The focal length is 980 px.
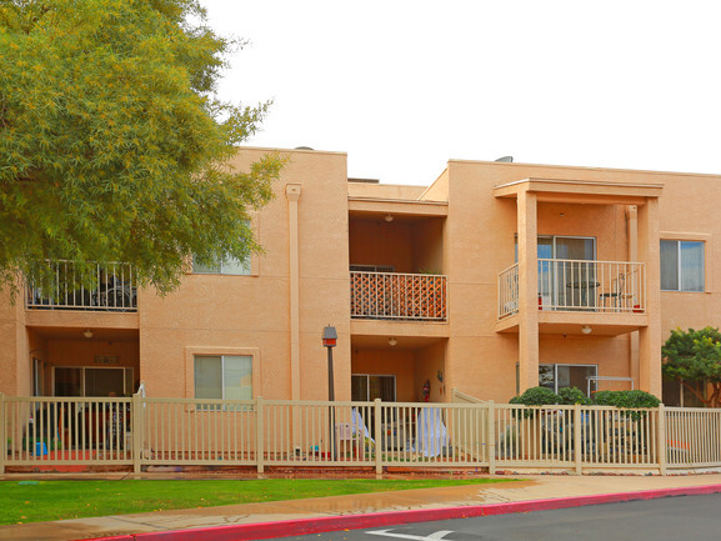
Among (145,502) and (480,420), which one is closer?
(145,502)

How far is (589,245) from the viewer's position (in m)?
24.8

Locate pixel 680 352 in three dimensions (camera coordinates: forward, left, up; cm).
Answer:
(2345, -769, -198)

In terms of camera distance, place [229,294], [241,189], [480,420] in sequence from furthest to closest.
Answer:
1. [229,294]
2. [480,420]
3. [241,189]

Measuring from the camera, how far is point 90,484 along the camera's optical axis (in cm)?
1583

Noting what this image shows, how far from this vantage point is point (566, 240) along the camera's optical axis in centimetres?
2474

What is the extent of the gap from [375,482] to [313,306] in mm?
6797

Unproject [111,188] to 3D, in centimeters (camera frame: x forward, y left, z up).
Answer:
(1165, 296, 98)

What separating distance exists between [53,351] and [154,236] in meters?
11.2

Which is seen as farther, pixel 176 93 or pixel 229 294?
pixel 229 294

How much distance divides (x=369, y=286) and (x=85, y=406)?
779 cm

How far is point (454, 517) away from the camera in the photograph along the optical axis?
43.4 ft

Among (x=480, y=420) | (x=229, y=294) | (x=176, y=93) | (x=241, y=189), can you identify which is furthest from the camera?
(x=229, y=294)

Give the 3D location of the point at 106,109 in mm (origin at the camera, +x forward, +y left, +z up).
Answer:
(11560, 2996, 1904)

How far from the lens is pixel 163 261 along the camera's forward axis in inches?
564

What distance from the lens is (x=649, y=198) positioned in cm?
2286

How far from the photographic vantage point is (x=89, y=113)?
452 inches

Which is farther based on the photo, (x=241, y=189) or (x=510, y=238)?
(x=510, y=238)

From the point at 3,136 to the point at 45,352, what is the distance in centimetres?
1372

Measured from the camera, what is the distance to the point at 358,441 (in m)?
18.3

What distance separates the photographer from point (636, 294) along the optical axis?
23065mm

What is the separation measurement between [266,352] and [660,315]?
9314 mm

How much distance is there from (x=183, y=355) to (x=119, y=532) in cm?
1093
